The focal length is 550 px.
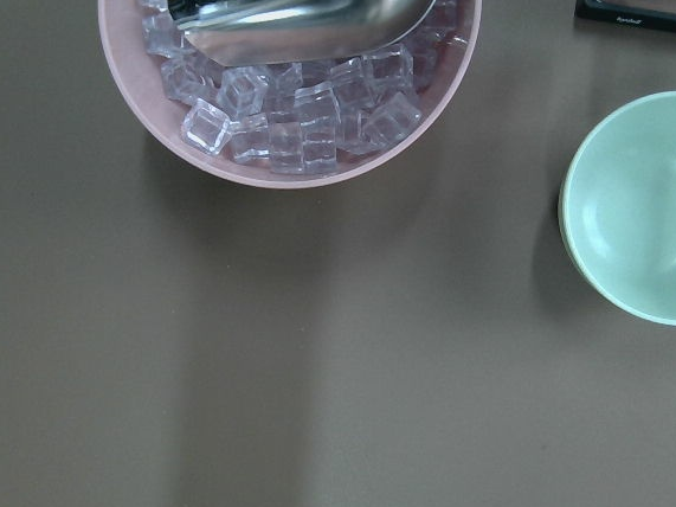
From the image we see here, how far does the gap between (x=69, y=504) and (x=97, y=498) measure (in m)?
0.02

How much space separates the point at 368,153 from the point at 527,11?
16.5cm

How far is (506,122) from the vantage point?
371 mm

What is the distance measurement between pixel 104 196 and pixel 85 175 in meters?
0.02

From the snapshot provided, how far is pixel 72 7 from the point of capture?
0.39 meters

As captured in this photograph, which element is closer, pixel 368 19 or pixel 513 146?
pixel 368 19

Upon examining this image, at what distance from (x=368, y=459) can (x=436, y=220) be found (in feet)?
0.55

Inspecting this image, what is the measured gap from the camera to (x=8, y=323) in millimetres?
388

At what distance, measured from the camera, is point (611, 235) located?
1.183 feet

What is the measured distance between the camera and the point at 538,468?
366 mm

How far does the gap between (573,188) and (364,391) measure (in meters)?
0.19

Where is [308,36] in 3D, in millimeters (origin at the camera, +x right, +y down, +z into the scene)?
(-16, -116, 291)

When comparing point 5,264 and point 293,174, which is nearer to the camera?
point 293,174

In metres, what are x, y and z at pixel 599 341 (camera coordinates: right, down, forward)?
(0.176, 0.059, 0.365)

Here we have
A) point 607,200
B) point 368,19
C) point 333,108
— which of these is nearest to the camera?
point 368,19

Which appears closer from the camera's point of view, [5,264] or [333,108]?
[333,108]

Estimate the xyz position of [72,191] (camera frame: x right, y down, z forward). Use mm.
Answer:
(-185, -44, 387)

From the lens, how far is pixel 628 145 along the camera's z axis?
346 mm

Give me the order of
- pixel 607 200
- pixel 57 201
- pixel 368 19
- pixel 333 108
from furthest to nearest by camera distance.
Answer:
pixel 57 201 > pixel 607 200 > pixel 333 108 > pixel 368 19

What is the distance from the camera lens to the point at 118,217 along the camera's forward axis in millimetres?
385

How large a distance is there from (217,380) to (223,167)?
15.8cm

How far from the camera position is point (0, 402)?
0.39 meters

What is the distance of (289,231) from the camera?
37.8 cm
